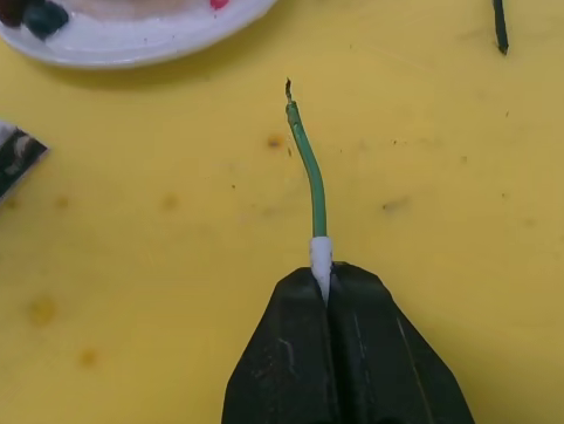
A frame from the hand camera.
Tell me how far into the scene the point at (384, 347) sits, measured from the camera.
The scene depth at the point at (384, 347) is 2.7 inches.
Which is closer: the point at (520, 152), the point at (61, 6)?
Between the point at (520, 152) and the point at (61, 6), the one more in the foreground is the point at (520, 152).
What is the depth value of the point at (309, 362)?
The point at (309, 362) is at a depth of 2.6 inches.
